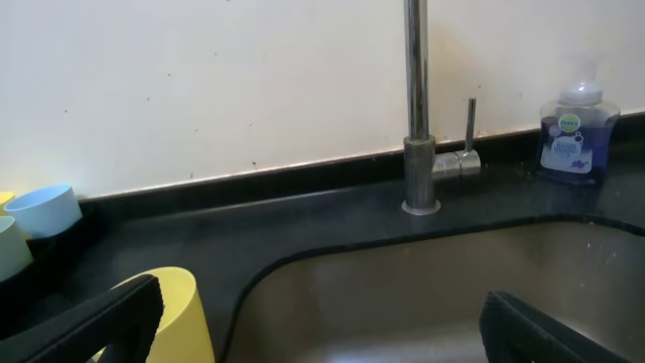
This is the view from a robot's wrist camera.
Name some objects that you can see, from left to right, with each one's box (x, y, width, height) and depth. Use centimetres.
black tray: [0, 209, 106, 130]; 42.2 cm
light blue cup: [4, 184, 78, 54]; 44.0 cm
metal sink: [227, 223, 418, 140]; 41.2 cm
metal faucet: [402, 0, 79, 216]; 39.2 cm
soap dispenser bottle: [535, 62, 85, 123]; 39.6 cm

